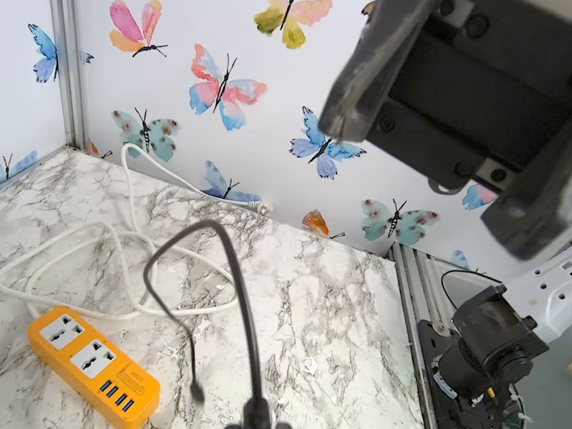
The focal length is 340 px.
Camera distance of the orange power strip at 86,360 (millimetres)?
About 362 millimetres

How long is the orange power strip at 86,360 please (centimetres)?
About 16.2 centimetres

